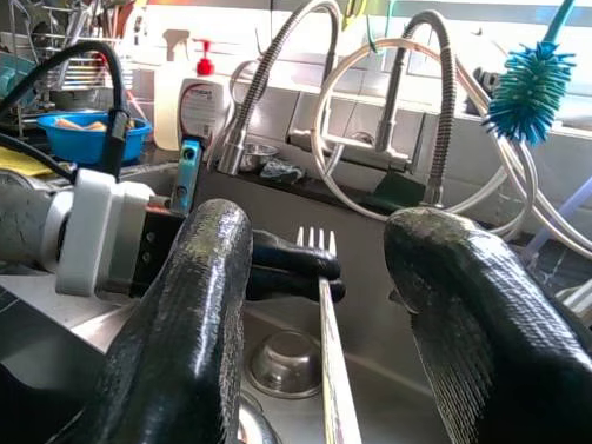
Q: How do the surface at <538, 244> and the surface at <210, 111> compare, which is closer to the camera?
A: The surface at <538, 244>.
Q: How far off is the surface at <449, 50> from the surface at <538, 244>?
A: Approximately 23.0cm.
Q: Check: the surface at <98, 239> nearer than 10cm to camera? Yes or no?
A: No.
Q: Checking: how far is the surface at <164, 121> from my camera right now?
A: Approximately 81.2cm.
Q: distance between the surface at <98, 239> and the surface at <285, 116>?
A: Approximately 54.7cm.
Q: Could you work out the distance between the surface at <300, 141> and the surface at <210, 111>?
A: Approximately 17.1cm.
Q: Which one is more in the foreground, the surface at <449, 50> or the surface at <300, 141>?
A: The surface at <449, 50>.
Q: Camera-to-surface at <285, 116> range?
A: Approximately 73.9cm.
